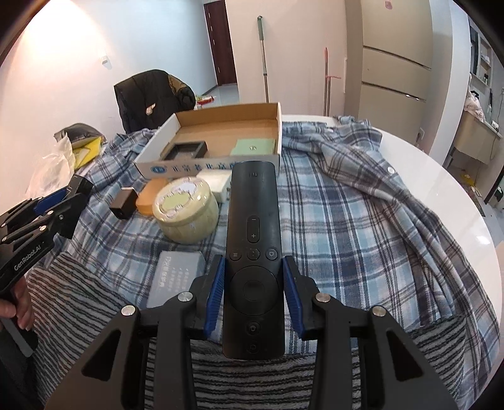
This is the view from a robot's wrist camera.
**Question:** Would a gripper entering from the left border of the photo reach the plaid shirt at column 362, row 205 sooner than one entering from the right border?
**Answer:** no

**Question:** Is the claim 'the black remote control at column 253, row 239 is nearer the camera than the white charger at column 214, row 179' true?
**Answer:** yes

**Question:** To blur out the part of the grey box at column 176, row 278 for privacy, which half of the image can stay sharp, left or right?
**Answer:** right

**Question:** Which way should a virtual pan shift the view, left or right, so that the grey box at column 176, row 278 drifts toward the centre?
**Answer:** left

